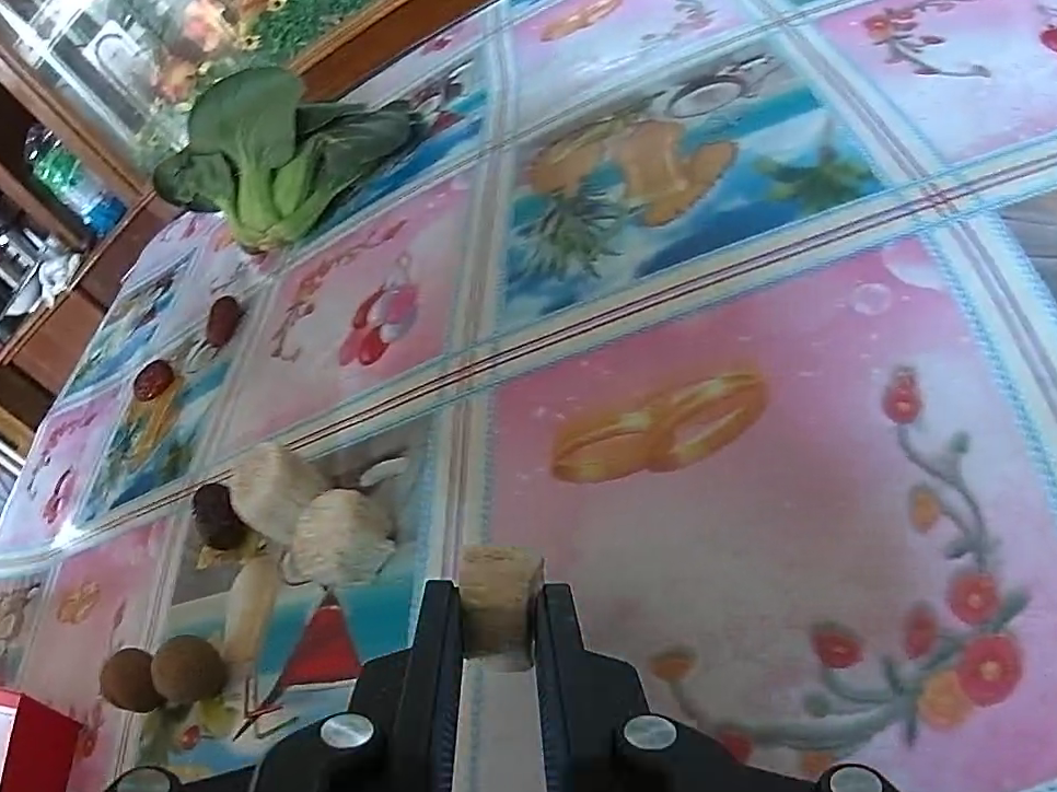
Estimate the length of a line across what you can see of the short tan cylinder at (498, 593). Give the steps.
Physical span ≈ 2.0 cm
Edge pixels: (494, 658), (502, 547)
Span in pixels = √((502 − 494)² + (658 − 547)²) = 111 px
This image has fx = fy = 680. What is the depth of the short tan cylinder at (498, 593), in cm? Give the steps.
Depth = focal length × physical span ÷ span in pixels = 680 × 2.0 ÷ 111 = 12.3 cm
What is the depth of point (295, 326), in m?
0.301
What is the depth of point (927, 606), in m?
0.098
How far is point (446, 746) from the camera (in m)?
0.084
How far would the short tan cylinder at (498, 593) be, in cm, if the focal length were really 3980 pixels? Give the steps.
Depth = focal length × physical span ÷ span in pixels = 3980 × 2.0 ÷ 111 = 71.7 cm
